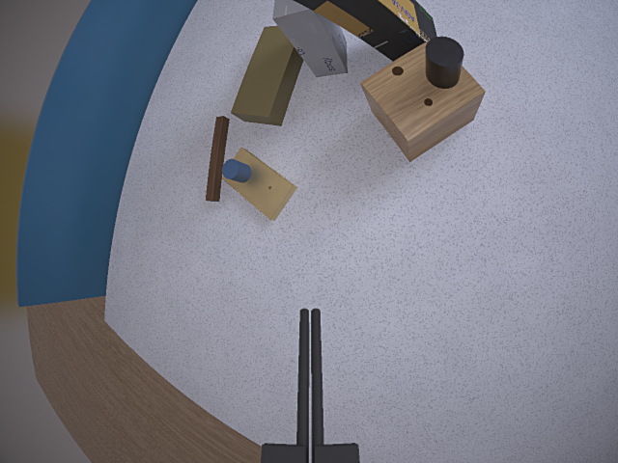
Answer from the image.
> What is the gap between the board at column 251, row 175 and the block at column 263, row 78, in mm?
36
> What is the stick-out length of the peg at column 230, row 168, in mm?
27
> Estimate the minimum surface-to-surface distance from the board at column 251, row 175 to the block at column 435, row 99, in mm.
116
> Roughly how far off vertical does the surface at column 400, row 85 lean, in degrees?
90
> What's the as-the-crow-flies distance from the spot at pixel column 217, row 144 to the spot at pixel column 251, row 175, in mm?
71
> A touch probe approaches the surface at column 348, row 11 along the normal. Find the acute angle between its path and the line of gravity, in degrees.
90
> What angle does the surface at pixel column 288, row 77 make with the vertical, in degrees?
1
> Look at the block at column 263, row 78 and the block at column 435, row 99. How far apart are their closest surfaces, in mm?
104
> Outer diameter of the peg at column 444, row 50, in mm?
30
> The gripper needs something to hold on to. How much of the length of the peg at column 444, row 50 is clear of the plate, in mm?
35
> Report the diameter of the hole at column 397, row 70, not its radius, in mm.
11
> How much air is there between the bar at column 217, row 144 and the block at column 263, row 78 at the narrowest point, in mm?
26
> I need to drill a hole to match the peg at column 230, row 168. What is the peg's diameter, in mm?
24
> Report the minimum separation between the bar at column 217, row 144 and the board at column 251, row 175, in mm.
8
